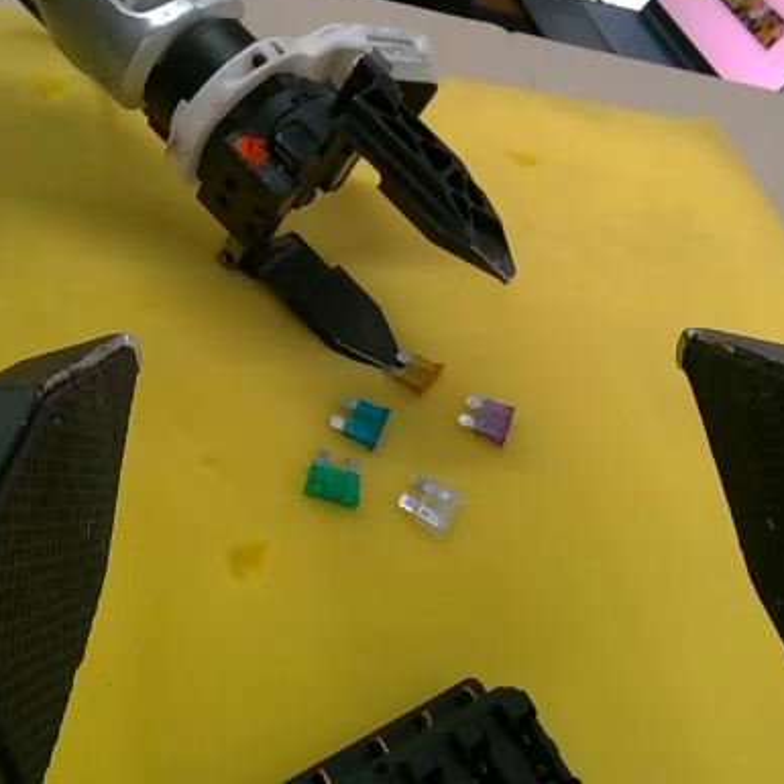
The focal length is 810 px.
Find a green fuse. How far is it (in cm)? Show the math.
Location: (328, 483)
Edges: (310, 472), (359, 486)
Size in the image = √((359 − 310)² + (486 − 472)²) = 51 px
Actual size ≈ 1.6 cm
Depth = focal length × actual size ÷ size in the image = 810 × 1.6 ÷ 51 = 25.4 cm
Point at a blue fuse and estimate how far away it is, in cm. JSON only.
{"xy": [365, 426], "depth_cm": 28.0}
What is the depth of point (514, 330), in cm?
33.9
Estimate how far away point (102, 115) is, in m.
0.361
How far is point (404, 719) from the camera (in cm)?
21.1
